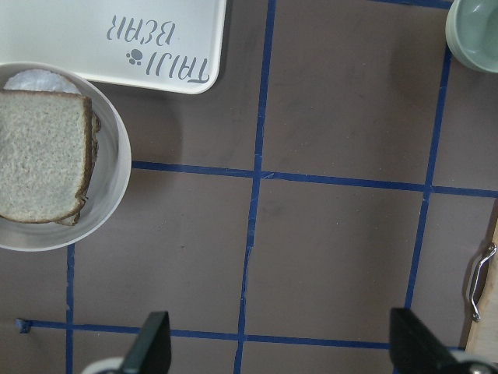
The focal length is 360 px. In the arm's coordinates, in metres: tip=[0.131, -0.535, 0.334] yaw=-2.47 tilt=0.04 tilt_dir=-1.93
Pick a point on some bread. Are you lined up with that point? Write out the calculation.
Bread: pixel (47, 146)
Spot straight below the gripper: (251, 206)
Offset right in the picture ≈ -0.206 m
Offset up in the picture ≈ 0.085 m
Picture right, in the arm's axes = (cos(yaw), sin(yaw)) = (cos(-2.47), sin(-2.47)) = (-0.783, -0.622)
Picture up, in the arm's axes = (-sin(yaw), cos(yaw)) = (0.622, -0.783)
Move = offset right × picture right + offset up × picture up = -0.206 × (-0.783, -0.622) + 0.085 × (0.622, -0.783) = (0.214, 0.062) m
Goal = tip + move = (0.131, -0.535) + (0.214, 0.062) = (0.345, -0.473) m
Length of the move = √(0.214² + 0.062²) = 0.223 m
Lined up (within 0.02 m)? 0.223 ≥ 0.02, so no
